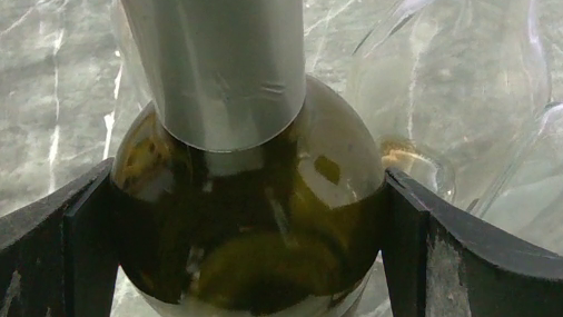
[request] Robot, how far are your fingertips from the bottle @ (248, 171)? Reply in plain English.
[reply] 52 mm, roughly.
